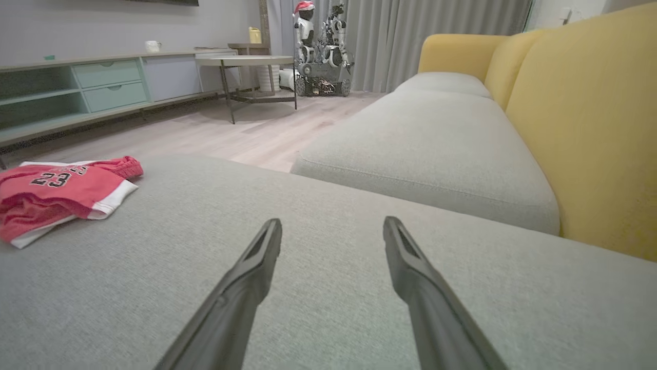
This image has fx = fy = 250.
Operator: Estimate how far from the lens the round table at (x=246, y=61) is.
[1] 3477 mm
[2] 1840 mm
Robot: 2
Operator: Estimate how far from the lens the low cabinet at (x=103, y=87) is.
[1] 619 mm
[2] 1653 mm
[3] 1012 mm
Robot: 2
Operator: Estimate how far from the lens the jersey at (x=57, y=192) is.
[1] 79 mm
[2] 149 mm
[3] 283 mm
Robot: 3
